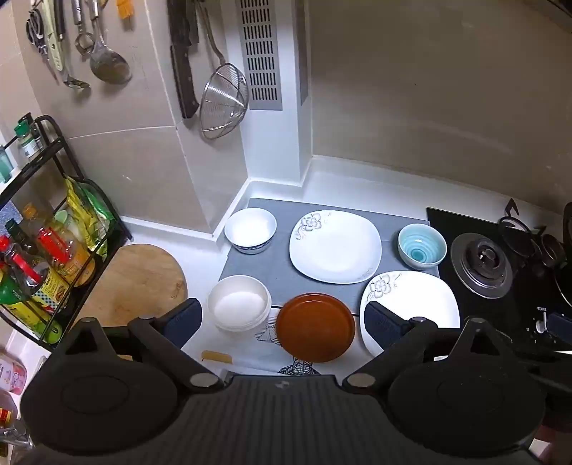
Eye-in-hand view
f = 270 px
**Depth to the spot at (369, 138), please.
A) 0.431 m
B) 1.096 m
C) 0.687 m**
C

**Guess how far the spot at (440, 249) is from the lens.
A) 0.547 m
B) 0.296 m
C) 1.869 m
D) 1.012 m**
A

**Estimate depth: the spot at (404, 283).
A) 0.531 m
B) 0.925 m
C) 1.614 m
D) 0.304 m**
A

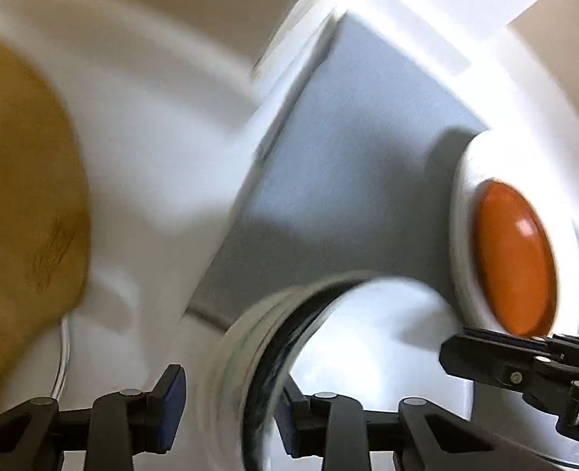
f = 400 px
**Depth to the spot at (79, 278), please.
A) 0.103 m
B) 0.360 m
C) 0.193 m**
C

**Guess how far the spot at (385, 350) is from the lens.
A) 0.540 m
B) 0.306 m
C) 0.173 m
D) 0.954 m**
C

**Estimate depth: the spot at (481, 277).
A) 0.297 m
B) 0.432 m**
A

